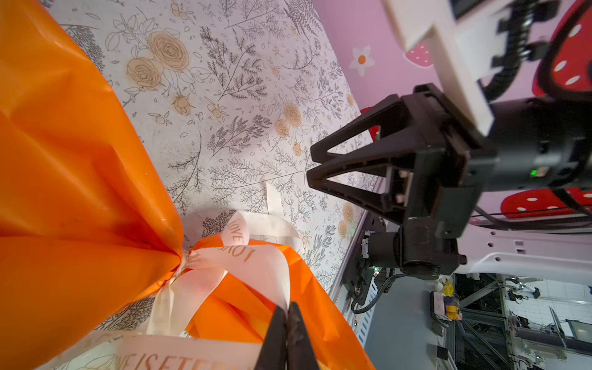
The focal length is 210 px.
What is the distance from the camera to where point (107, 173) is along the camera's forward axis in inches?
4.75

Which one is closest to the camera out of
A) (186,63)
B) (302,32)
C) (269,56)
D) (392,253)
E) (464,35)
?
(464,35)

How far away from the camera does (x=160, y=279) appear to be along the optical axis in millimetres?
136

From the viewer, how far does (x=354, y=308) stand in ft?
1.194

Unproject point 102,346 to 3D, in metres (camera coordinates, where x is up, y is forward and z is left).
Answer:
(-0.103, 0.149, 0.133)

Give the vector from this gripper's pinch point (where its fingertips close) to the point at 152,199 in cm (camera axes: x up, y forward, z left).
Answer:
(4.7, 3.7, 8.4)

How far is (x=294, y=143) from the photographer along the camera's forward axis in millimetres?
332

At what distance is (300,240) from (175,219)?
0.635 ft

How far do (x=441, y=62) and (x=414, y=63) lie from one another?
456 millimetres

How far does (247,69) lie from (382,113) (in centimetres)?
21.1

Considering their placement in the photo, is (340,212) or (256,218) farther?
(340,212)

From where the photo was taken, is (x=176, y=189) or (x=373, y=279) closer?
(x=176, y=189)

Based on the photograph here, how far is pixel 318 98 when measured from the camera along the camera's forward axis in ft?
1.313

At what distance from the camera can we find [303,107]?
36.5 centimetres

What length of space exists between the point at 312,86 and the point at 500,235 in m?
0.363

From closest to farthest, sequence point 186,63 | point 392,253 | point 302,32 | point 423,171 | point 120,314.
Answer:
point 423,171 → point 120,314 → point 186,63 → point 392,253 → point 302,32

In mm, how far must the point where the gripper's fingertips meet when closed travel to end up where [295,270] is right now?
121

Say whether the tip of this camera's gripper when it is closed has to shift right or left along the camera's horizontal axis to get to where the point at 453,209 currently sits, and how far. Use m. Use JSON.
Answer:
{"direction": "right", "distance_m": 0.100}

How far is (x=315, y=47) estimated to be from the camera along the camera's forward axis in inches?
16.72

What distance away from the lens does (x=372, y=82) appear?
1.733ft

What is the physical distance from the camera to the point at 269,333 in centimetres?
7.3

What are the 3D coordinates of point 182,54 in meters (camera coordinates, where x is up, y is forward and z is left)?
(0.144, 0.229, 0.116)

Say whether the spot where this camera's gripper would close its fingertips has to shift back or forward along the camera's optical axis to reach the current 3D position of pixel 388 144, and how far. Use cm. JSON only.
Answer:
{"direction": "forward", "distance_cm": 3.6}

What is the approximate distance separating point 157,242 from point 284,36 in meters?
0.368

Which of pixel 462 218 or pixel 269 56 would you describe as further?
pixel 269 56

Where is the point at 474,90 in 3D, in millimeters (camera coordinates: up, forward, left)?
(52, 111, -101)
